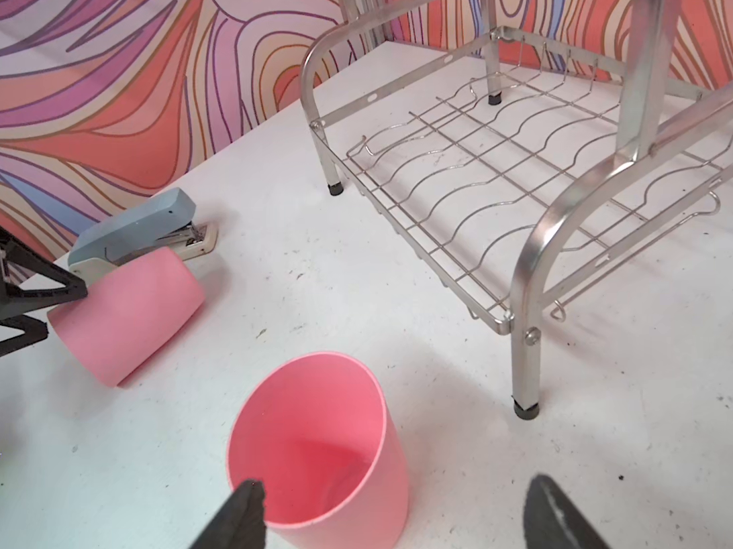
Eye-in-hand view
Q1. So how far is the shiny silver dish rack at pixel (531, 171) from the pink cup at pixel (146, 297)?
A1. Somewhere around 15.0 in.

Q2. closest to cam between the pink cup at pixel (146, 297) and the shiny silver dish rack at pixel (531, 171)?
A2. The nearer one is the pink cup.

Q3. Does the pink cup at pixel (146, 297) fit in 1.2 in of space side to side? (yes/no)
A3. No.

